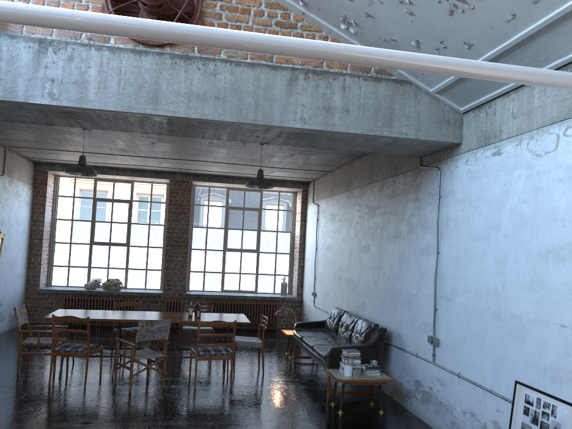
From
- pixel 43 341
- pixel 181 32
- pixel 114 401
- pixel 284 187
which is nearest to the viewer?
pixel 181 32

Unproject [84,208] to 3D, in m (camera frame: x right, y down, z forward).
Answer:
(-5.27, -0.17, 14.22)

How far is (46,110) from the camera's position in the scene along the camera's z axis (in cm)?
576

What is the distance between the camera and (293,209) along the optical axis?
1514 centimetres

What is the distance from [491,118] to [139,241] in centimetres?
1075

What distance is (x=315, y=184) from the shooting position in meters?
13.6

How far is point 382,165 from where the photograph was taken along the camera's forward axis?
888 cm

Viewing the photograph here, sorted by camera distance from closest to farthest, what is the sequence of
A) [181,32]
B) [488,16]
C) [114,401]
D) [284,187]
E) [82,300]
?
1. [181,32]
2. [488,16]
3. [114,401]
4. [82,300]
5. [284,187]

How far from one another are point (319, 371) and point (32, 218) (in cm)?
821

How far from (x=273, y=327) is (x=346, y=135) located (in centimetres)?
890

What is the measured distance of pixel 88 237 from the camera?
46.6 ft

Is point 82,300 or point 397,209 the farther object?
point 82,300

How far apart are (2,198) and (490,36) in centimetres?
995

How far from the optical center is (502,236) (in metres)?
5.37

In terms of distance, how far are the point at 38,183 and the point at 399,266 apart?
31.2 ft

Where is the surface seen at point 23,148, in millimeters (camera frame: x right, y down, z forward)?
(-5416, -1367, 11279)

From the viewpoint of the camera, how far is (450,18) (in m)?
4.82

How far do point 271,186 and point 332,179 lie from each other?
117 inches

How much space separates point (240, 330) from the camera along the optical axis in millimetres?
13576

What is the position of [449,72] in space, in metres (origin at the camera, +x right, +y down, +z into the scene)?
(0.86, -0.75, 2.84)

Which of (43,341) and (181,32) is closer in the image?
(181,32)

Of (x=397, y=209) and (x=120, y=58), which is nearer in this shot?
(x=120, y=58)

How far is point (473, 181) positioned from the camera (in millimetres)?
5991
